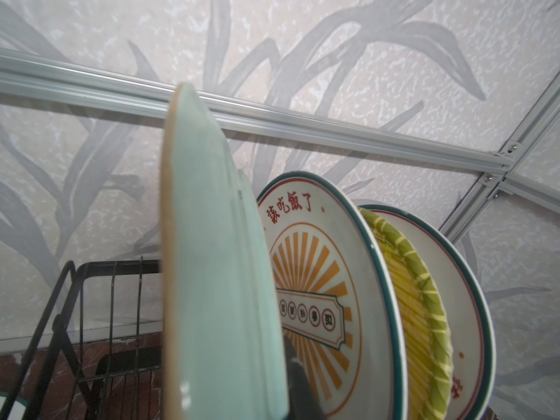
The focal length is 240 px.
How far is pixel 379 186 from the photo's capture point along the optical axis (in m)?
0.49

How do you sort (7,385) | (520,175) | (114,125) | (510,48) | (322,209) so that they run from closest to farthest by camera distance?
1. (322,209)
2. (114,125)
3. (7,385)
4. (510,48)
5. (520,175)

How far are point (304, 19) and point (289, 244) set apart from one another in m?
0.25

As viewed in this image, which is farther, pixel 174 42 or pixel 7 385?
pixel 7 385

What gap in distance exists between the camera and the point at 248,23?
263 millimetres

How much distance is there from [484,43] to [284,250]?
446 millimetres

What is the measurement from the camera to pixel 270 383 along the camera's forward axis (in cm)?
6.7

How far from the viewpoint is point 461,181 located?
22.52 inches

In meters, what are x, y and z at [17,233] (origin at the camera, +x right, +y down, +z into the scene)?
(-0.350, 0.029, 0.276)

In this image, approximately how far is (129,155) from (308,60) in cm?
25.6

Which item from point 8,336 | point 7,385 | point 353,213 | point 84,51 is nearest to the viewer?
point 353,213

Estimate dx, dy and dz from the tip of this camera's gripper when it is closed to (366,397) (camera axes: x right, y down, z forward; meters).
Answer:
(0.053, 0.037, 0.029)

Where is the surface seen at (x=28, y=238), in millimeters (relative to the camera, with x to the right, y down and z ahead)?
(-344, 37, 285)

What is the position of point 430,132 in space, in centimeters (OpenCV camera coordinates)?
(26.8, -13.1, 46.0)

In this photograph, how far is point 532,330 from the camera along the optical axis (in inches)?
20.61

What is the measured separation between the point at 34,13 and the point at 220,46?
0.558 ft

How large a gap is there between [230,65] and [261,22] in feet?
0.18

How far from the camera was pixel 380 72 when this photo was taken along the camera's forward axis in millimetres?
358

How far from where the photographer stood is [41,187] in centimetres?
26.1

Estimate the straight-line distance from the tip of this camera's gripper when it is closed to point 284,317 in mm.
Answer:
118

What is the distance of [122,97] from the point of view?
224 millimetres

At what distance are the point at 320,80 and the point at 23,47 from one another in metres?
0.32

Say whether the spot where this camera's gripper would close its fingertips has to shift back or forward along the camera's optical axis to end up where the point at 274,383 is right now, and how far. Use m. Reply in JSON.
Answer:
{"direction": "back", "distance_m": 0.027}

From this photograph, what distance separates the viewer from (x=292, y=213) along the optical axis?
20.3 cm

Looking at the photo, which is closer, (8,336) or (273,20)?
(273,20)

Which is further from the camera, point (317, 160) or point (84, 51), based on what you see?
point (317, 160)

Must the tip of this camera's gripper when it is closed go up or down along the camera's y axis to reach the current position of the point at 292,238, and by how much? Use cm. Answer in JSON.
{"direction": "up", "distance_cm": 2.8}
